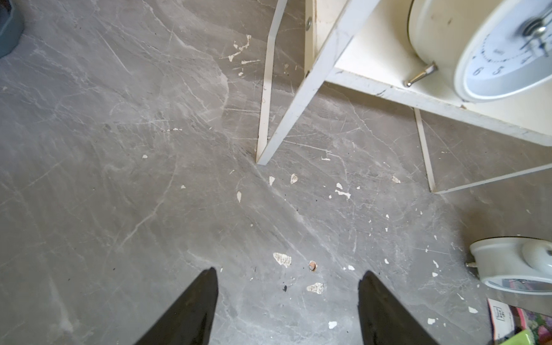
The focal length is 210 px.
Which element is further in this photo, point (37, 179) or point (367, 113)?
point (367, 113)

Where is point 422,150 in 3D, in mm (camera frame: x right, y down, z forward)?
(253, -36, 354)

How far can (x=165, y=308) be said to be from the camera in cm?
20.0

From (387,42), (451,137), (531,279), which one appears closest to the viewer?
(387,42)

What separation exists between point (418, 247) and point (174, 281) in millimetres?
307

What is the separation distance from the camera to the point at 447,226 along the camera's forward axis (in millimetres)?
321

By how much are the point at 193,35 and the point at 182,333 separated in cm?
32.8

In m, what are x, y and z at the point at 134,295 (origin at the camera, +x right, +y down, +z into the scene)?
(-0.124, 0.101, 0.197)

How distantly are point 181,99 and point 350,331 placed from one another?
318 mm

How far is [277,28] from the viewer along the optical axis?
1.029ft

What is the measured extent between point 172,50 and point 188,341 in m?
0.304

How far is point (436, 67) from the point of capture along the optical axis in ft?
0.399

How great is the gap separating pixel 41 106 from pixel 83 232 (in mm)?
128

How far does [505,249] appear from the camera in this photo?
260 mm

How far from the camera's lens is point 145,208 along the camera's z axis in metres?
0.217

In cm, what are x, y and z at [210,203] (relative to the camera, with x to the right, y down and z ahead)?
(-7.0, 3.1, 23.5)

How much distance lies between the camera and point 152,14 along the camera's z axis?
28.3 centimetres

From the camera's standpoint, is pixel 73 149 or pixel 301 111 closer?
pixel 301 111

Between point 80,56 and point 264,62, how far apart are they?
0.218m

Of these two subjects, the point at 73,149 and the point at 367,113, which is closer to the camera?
the point at 73,149

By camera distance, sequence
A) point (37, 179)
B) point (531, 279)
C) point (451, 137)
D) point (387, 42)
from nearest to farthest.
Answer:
1. point (387, 42)
2. point (37, 179)
3. point (531, 279)
4. point (451, 137)

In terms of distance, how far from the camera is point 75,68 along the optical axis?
236 millimetres

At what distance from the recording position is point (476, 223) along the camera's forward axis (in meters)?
0.340
